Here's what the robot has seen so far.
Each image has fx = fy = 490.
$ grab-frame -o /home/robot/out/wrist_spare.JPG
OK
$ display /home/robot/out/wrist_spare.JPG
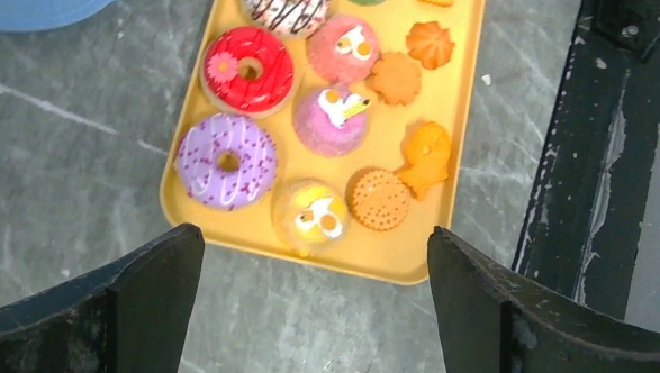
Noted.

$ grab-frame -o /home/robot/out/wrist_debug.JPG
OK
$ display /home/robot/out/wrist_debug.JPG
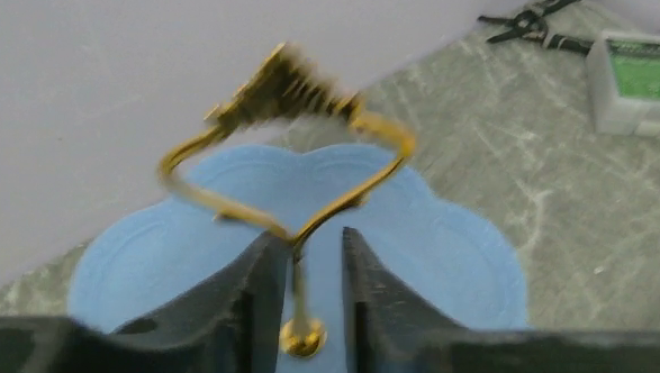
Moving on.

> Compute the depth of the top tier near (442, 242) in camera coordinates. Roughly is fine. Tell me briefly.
Somewhere near 0.17 m.
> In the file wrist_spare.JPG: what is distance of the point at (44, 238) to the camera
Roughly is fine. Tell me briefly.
Roughly 0.33 m.
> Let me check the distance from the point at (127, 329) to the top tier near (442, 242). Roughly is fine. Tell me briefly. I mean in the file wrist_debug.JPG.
Close to 0.12 m.
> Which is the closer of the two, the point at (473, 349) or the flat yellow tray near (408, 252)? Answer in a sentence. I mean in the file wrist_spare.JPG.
It looks like the point at (473, 349) is nearer.
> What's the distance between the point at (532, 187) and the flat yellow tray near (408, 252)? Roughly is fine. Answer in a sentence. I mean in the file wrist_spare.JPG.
I'd say 0.14 m.
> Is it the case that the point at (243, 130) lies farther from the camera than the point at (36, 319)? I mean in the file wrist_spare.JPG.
yes
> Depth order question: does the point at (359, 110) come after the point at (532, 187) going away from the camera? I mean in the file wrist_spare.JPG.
no
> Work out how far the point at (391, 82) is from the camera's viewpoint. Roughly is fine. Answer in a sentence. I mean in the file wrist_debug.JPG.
The point at (391, 82) sits about 0.51 m away.
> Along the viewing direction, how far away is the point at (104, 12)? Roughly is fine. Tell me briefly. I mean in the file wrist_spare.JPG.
0.35 m.
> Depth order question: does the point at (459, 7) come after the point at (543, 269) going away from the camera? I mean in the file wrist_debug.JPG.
yes
